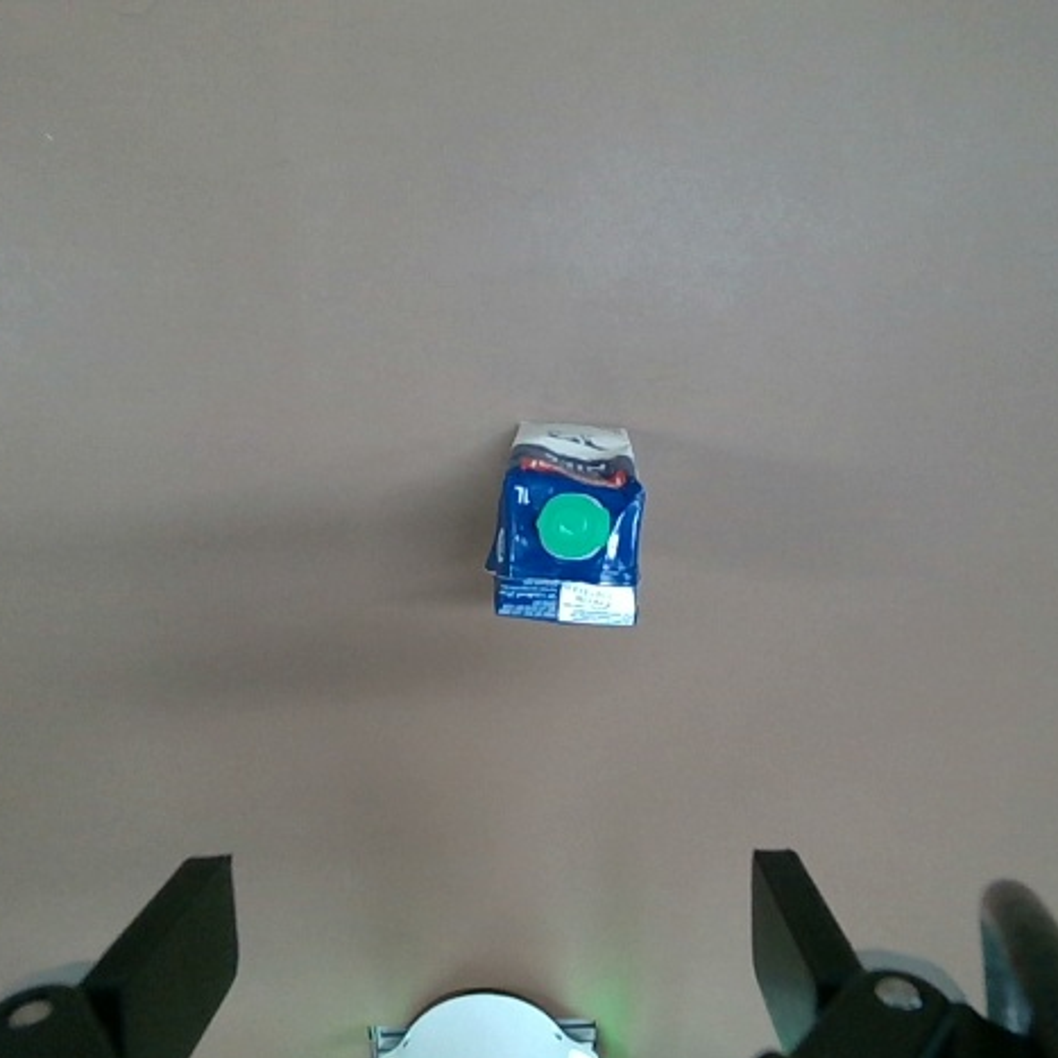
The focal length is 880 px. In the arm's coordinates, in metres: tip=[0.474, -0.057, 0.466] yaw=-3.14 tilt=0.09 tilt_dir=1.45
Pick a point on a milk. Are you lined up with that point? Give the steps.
Milk: pixel (569, 558)
Where the gripper would land: (529, 555)
Gap right in the picture ≈ 0.019 m
Gap up in the picture ≈ -0.001 m
Picture right, in the arm's axes = (cos(yaw), sin(yaw)) = (cos(-3.14), sin(-3.14)) = (-1.000, -0.002)
Picture up, in the arm's axes = (-sin(yaw), cos(yaw)) = (0.002, -1.000)
Move = gap right × picture right + gap up × picture up = 0.019 × (-1.000, -0.002) + (-0.001) × (0.002, -1.000) = (-0.019, 0.001) m
New position = tip + move = (0.474, -0.057) + (-0.019, 0.001) = (0.455, -0.056) m
Distance to move = √((-0.019)² + 0.001²) = 0.019 m
Lined up (within 0.02 m)? 0.019 < 0.02, so yes
